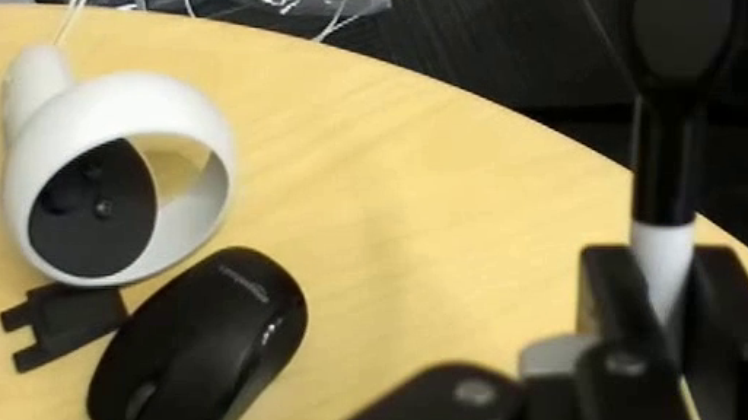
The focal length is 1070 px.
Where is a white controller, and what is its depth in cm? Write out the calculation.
Location: (117, 181)
Opposite edges: (6, 150), (226, 208)
Apparent span = √((226 - 6)² + (208 - 150)²) = 228 px
Physical span ≈ 9.4 cm
Distance = focal length · physical span / apparent span = 1070 · 9.4 / 228 = 44.1 cm
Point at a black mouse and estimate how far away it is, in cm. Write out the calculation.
Location: (196, 358)
Opposite edges: (138, 307), (249, 406)
Apparent span = √((249 - 138)² + (406 - 307)²) = 149 px
Physical span ≈ 5.9 cm
Distance = focal length · physical span / apparent span = 1070 · 5.9 / 149 = 42.4 cm
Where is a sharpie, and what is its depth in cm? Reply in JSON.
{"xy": [668, 159], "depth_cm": 16.3}
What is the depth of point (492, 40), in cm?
144.7
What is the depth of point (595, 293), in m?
0.15
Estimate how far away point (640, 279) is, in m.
0.16
